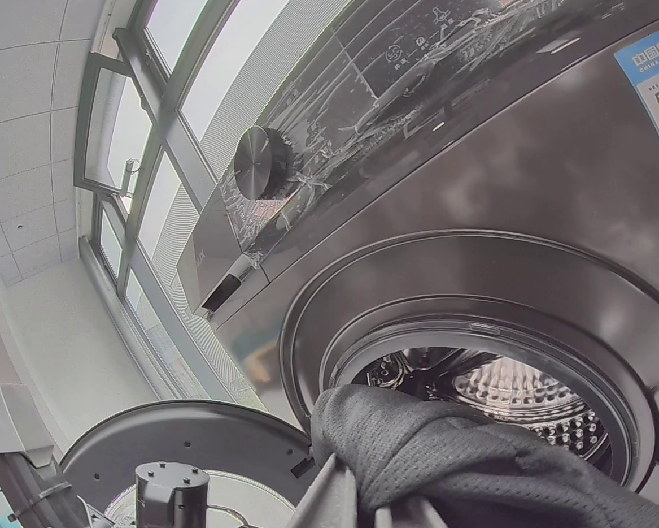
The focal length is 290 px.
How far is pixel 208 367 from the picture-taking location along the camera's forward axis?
8.164ft

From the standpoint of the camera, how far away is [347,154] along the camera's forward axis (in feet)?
0.618

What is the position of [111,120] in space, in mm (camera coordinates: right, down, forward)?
(-1754, -1176, 1961)

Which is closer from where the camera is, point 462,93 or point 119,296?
point 462,93

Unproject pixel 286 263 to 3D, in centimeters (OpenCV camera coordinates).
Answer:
(-3.9, -0.1, 26.8)

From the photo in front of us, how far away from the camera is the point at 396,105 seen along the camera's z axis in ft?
0.515

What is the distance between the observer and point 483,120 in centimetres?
13.8

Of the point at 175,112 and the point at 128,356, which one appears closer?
the point at 175,112

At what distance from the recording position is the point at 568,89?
0.106 m

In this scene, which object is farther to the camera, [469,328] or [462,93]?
[469,328]

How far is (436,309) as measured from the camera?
0.676 ft

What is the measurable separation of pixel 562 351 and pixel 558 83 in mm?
162

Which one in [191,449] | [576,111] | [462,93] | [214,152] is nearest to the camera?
[576,111]

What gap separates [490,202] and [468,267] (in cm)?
4.6

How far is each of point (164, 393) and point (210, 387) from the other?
4.079 ft

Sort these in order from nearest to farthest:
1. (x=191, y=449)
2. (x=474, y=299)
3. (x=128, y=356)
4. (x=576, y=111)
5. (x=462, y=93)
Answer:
(x=576, y=111) < (x=462, y=93) < (x=474, y=299) < (x=191, y=449) < (x=128, y=356)

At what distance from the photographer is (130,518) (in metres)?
0.240

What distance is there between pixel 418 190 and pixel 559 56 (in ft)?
0.356

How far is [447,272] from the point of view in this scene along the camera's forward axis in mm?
188

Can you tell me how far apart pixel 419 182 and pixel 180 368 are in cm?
358.2

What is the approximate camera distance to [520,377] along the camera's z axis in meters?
0.453

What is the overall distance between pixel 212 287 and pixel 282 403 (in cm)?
19.3

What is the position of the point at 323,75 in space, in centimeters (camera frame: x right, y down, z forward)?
(-0.6, -12.9, 18.5)
